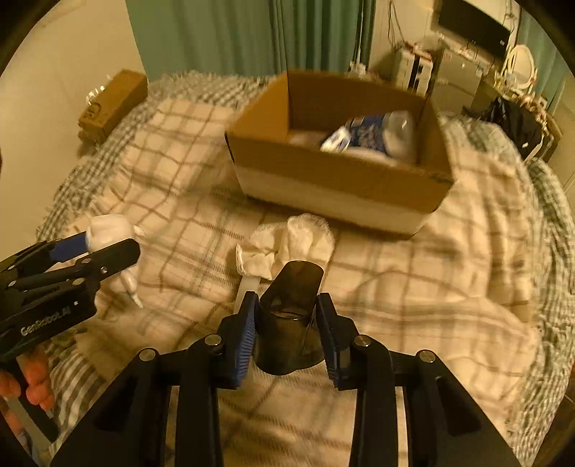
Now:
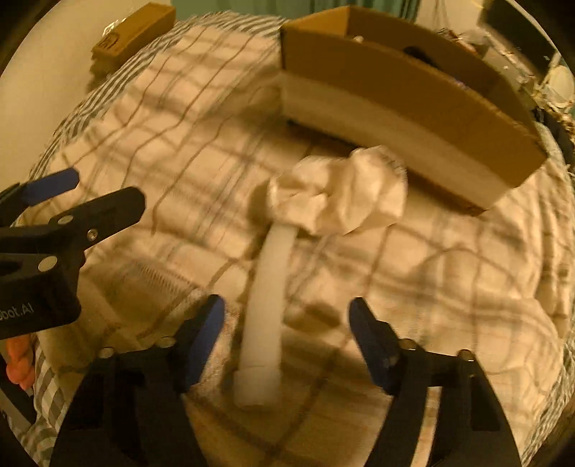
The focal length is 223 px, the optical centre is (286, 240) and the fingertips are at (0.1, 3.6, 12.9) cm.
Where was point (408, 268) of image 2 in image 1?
[345, 293]
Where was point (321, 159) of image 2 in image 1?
[268, 227]
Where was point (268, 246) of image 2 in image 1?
[240, 292]
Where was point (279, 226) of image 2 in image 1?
[246, 278]
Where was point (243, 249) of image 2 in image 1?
[226, 296]
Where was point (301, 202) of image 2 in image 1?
[257, 261]
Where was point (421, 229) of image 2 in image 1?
[356, 262]
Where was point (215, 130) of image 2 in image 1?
[194, 207]
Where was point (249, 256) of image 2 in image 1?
[230, 300]
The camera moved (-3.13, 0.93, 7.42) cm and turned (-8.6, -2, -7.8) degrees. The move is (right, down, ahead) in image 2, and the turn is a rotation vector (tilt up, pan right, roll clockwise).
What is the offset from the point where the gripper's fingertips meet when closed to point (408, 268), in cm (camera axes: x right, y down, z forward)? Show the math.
Same point in image 1: (345, 293)
Lens distortion: too large to triangulate
Depth ≈ 15.1 cm
Right of the camera ≈ 9.3 cm
Down from the camera ≈ 2.1 cm
Offset = (right, down, depth) - fingertips = (9.3, 2.1, 15.1) - (0.1, 3.6, 12.9) = (9.2, -1.5, 2.2) cm
Between the fingers? no
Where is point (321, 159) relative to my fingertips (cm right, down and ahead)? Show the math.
Same point in image 1: (268, 227)
Lens distortion: too large to triangulate
Depth ≈ 15.2 cm
Right of the camera ≈ 2.5 cm
Down from the camera ≈ -5.9 cm
Offset = (right, down, depth) - fingertips = (2.5, -5.9, 15.2) - (0.1, 3.6, 12.9) = (2.4, -9.5, 2.3) cm
Between the fingers? no
